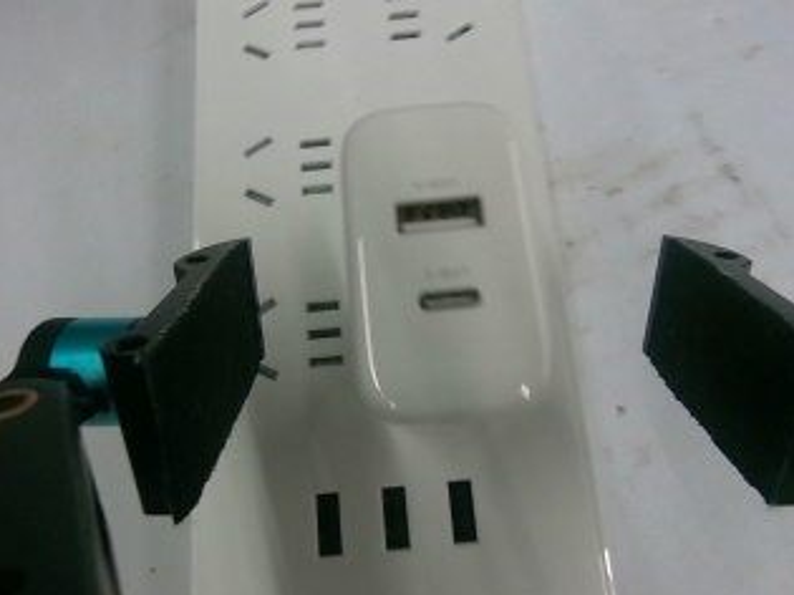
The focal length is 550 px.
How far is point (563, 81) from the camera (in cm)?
17.3
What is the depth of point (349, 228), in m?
0.131
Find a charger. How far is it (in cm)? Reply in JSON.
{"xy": [449, 265], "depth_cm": 12.8}
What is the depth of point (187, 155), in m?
0.170
